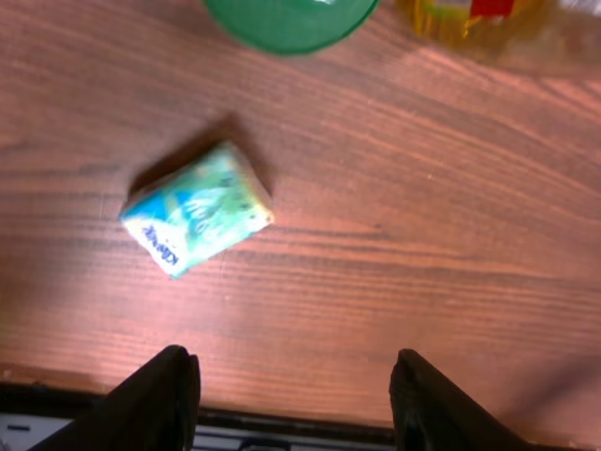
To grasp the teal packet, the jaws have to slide left.
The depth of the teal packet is 22 centimeters.
